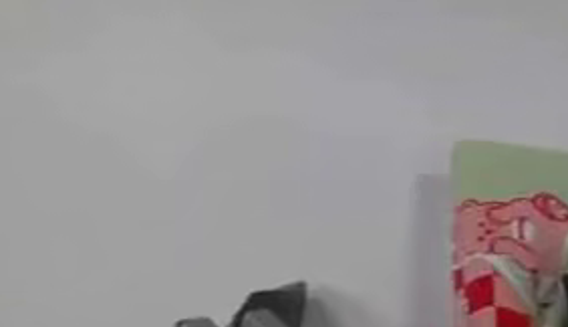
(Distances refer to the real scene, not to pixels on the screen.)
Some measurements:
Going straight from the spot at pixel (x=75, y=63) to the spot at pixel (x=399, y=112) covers 20.6 cm.
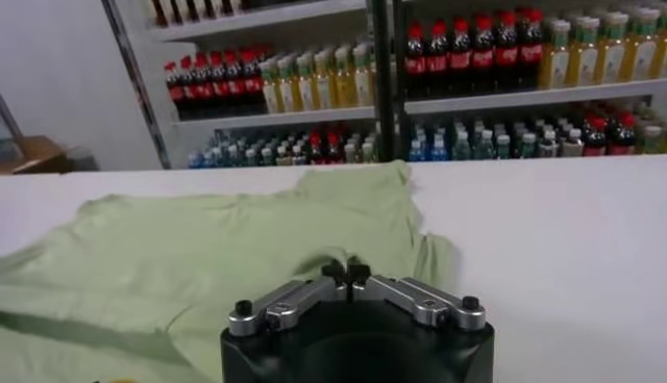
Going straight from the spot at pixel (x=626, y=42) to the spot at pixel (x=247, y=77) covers 126.3 cm.
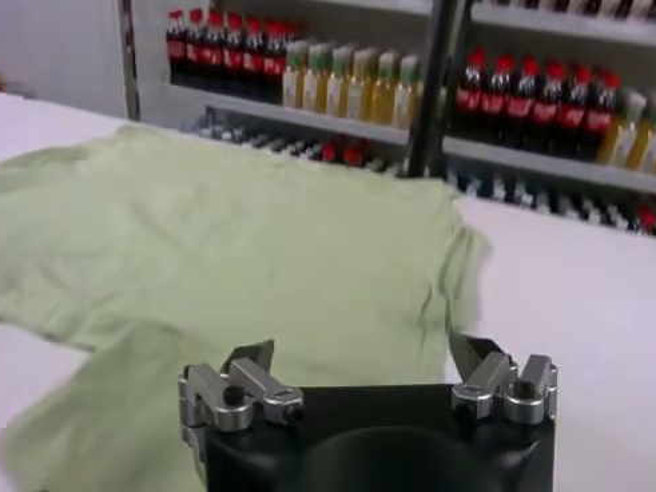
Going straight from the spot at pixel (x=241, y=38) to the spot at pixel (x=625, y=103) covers 116.2 cm.
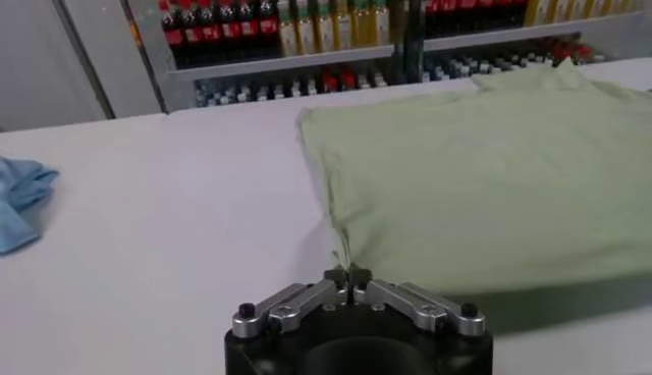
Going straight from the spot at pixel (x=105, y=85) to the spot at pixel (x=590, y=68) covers 226.9 cm.
